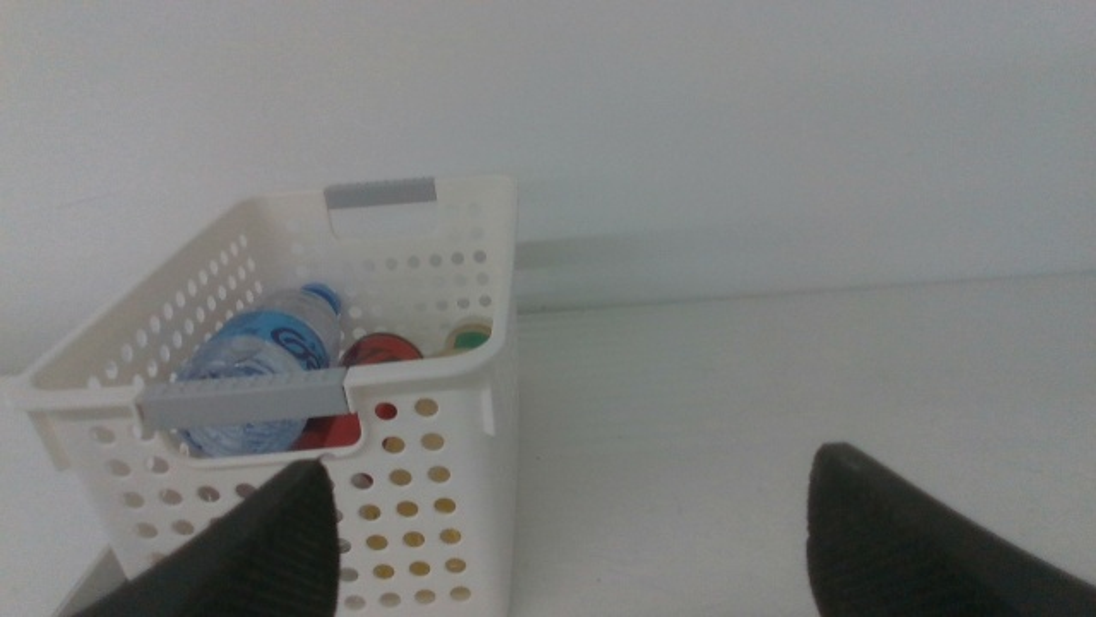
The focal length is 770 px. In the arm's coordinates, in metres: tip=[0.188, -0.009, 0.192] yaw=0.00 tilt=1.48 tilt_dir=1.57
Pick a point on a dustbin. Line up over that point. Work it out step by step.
Dustbin: at (435, 427)
Spot straight below the gripper: below the picture
Error right in the picture ≈ -0.046 m
Error up in the picture ≈ 0.133 m
Picture right, in the arm's axes = (cos(yaw), sin(yaw)) = (cos(0.00), sin(0.00)) = (1.000, 0.000)
Picture up, in the arm's axes = (-sin(yaw), cos(yaw)) = (0.000, 1.000)
Move = error right × picture right + error up × picture up = -0.046 × (1.000, 0.000) + 0.133 × (0.000, 1.000) = (-0.046, 0.133) m
Target = tip + move = (0.188, -0.009) + (-0.046, 0.133) = (0.142, 0.124) m
Distance to move = √((-0.046)² + 0.133²) = 0.141 m
Lined up before the move (within 0.02 m)? 0.141 ≥ 0.02, so no
